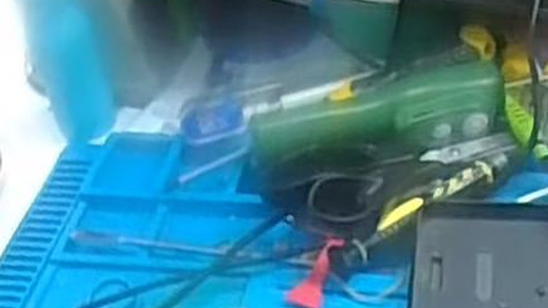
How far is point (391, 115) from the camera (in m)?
0.477
